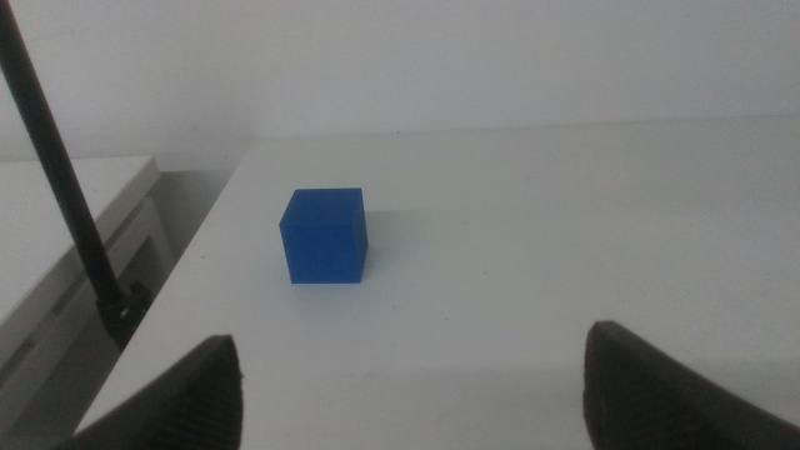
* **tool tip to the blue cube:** 25.6cm
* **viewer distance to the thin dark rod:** 41.4cm
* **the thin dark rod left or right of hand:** Left
